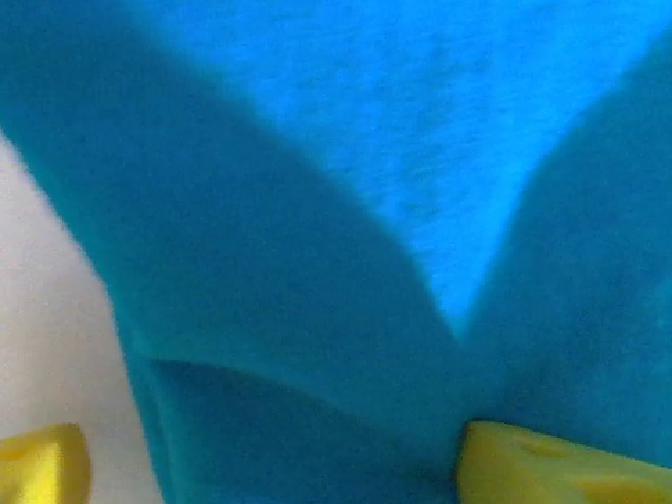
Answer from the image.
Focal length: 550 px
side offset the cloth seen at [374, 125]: right by 0.6 in
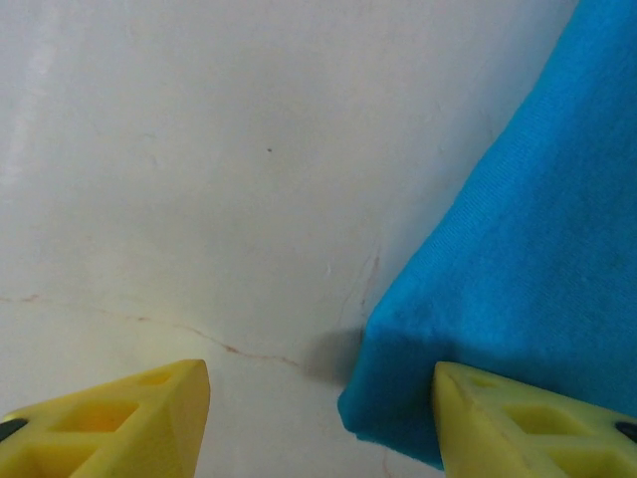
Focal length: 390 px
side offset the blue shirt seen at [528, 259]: right by 1.9 in
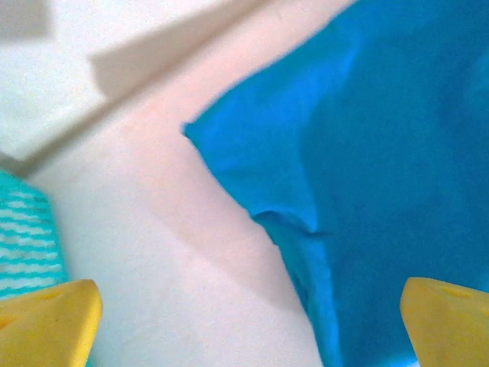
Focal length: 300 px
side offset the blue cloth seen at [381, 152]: right by 3.5 in
